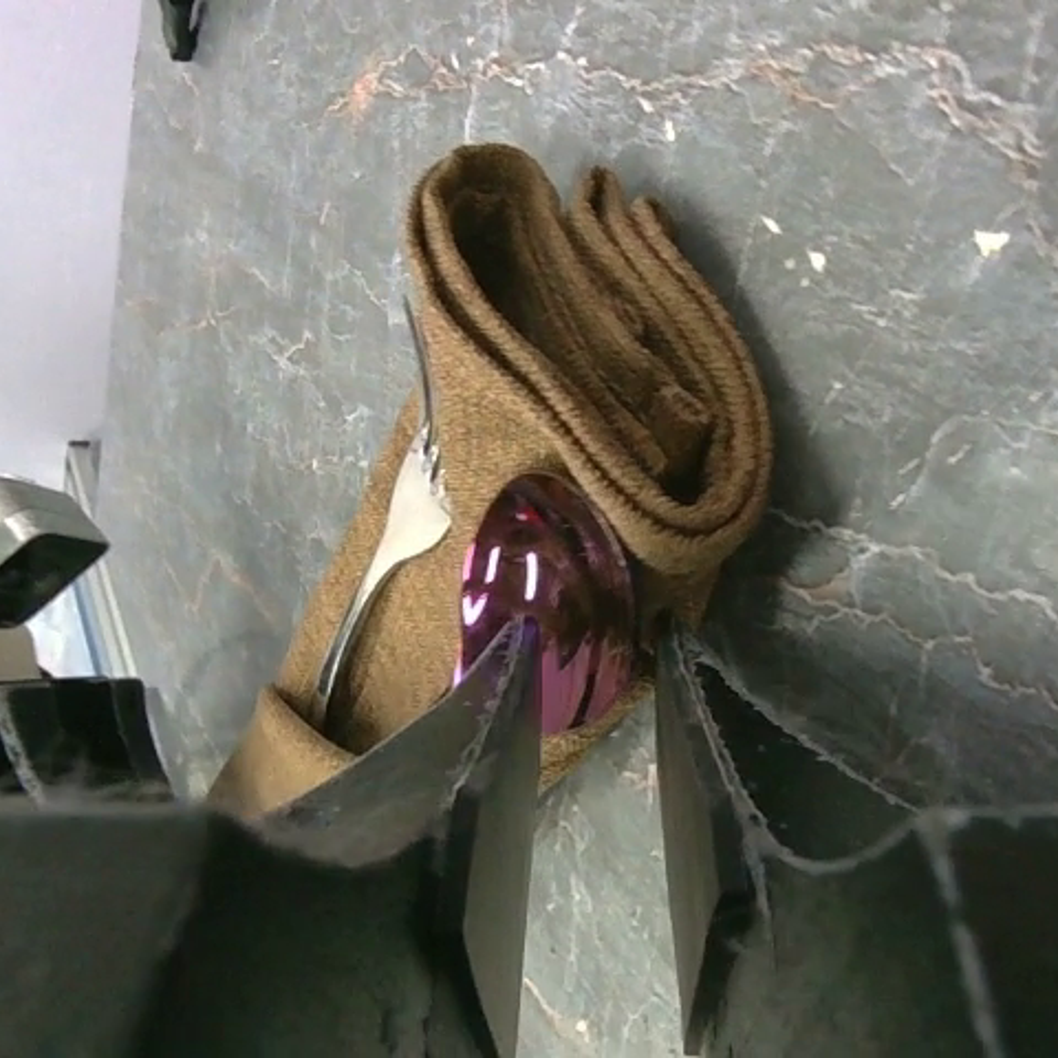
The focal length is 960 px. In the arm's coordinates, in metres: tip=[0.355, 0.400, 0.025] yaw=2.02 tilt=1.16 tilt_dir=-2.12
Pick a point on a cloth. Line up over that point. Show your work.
Cloth: at (596, 384)
Going straight down, the gripper lands at: (598, 639)
Gap right in the image ≈ 0.003 m
Gap up in the image ≈ 0.039 m
Image right, in the arm's axes = (cos(yaw), sin(yaw)) = (cos(2.02), sin(2.02)) = (-0.434, 0.901)
Image up, in the arm's axes = (-sin(yaw), cos(yaw)) = (-0.901, -0.434)
Move = gap right × image right + gap up × image up = 0.003 × (-0.434, 0.901) + 0.039 × (-0.901, -0.434) = (-0.036, -0.014) m
Goal = tip + move = (0.355, 0.400) + (-0.036, -0.014) = (0.319, 0.386) m
Distance to move = √((-0.036)² + (-0.014)²) = 0.039 m
Already lined up (within 0.02 m)? 0.039 ≥ 0.02, so no
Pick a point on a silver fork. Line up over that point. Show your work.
Silver fork: at (422, 505)
Going straight down, the gripper lands at: (598, 639)
Gap right in the image ≈ -0.071 m
Gap up in the image ≈ 0.023 m
Image right, in the arm's axes = (cos(yaw), sin(yaw)) = (cos(2.02), sin(2.02)) = (-0.434, 0.901)
Image up, in the arm's axes = (-sin(yaw), cos(yaw)) = (-0.901, -0.434)
Move = gap right × image right + gap up × image up = -0.071 × (-0.434, 0.901) + 0.023 × (-0.901, -0.434) = (0.010, -0.074) m
Goal = tip + move = (0.355, 0.400) + (0.010, -0.074) = (0.365, 0.326) m
Distance to move = √(0.010² + (-0.074)²) = 0.075 m
Already lined up (within 0.02 m)? 0.075 ≥ 0.02, so no
